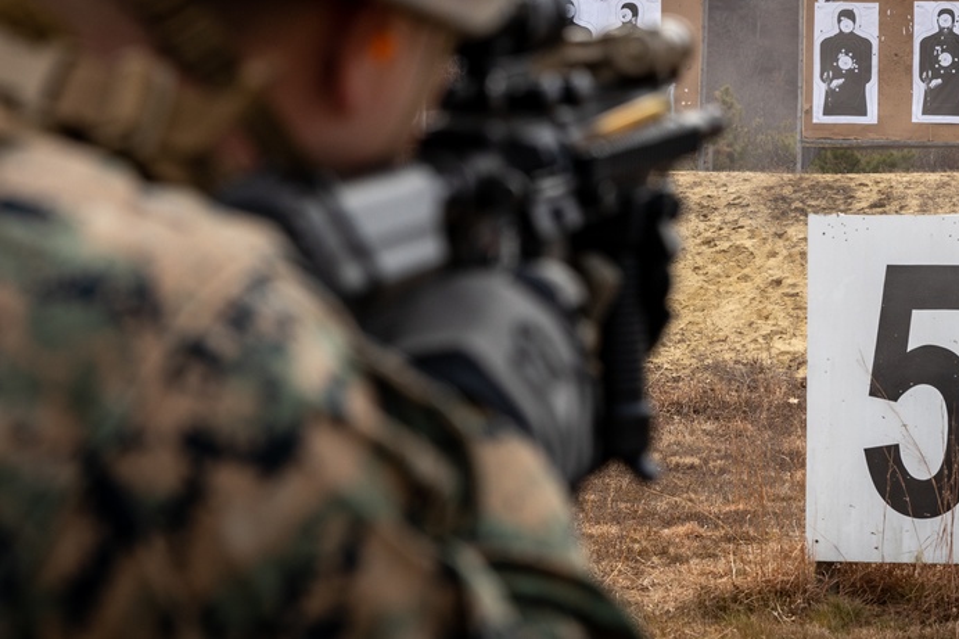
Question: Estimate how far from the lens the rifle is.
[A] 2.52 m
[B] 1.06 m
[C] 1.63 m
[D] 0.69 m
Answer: [C] 1.63 m

